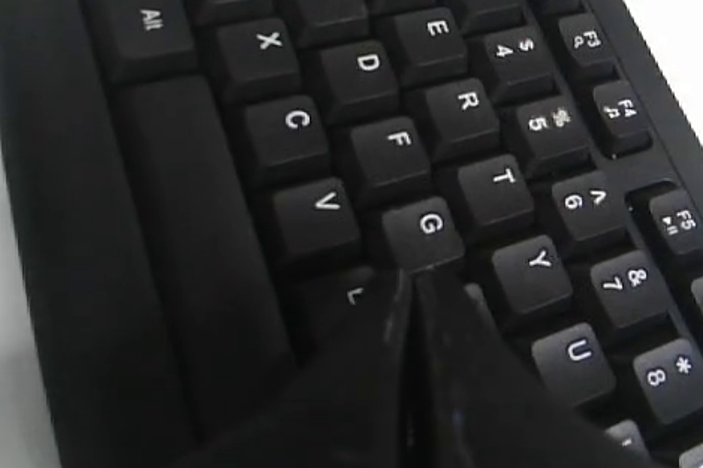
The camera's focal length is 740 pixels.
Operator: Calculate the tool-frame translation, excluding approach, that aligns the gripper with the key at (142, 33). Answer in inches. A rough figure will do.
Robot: left: 2 in, then up: 2 in
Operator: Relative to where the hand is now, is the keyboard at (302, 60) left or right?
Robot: left
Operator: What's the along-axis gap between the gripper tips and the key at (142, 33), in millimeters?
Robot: roughly 46 mm
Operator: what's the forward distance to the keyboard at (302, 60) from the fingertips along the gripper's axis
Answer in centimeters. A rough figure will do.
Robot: roughly 5 cm
